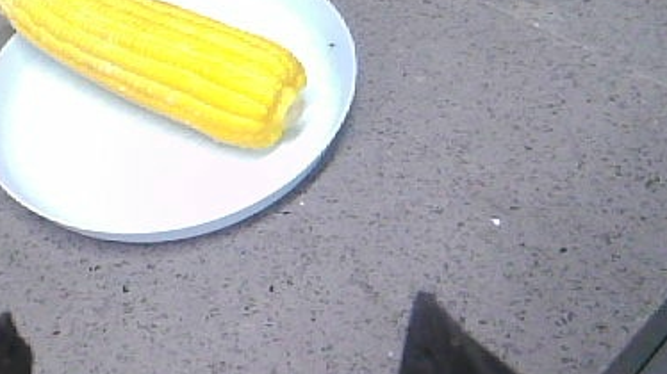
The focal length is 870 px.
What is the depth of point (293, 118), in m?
0.391
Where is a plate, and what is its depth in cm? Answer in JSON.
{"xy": [109, 170], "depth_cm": 40.4}
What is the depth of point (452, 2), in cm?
44.5
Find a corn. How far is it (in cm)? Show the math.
Pixel: (193, 68)
Opposite edges: (123, 96), (158, 1)
Size in pixels = sqrt((158 - 123)^2 + (96 - 1)^2) = 101 px
Real size ≈ 4.7 cm
Depth = focal length * real size / size in pixels = 870 * 4.7 / 101 = 40.5 cm
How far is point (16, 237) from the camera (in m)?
0.392
